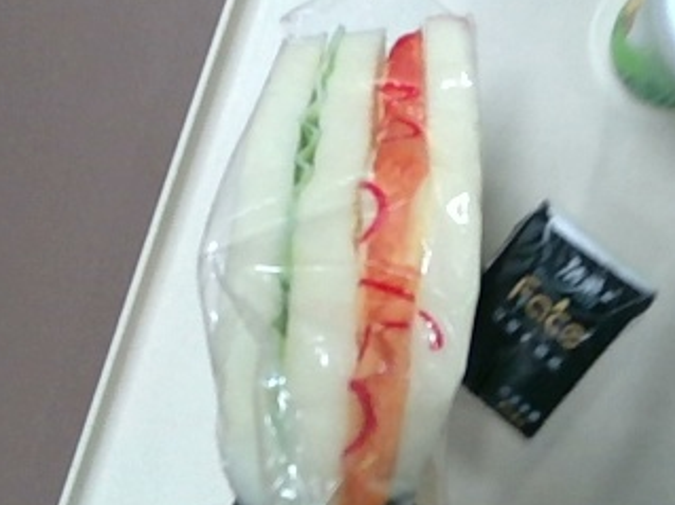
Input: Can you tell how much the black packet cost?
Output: No, I can't tell its price.
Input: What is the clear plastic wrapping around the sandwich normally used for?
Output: Keeping food fresh and clean
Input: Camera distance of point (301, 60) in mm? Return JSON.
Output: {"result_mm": 192}
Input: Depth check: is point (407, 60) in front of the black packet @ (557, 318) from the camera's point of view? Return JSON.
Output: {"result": true}
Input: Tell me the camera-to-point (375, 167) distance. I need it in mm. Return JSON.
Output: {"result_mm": 165}
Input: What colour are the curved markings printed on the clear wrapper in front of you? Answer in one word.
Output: Red
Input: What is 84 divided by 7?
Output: It's 12.
